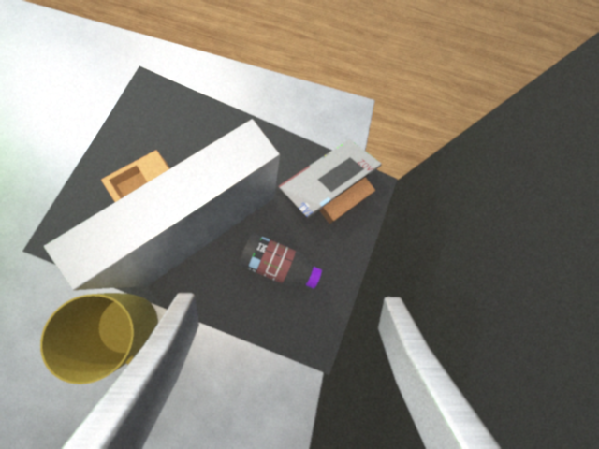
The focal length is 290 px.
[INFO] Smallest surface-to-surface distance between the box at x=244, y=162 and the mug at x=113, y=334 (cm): 1.0 cm
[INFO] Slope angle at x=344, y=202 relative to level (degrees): 0°
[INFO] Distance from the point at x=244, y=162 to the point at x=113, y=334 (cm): 32.0 cm
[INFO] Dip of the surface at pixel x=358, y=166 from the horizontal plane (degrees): 24°
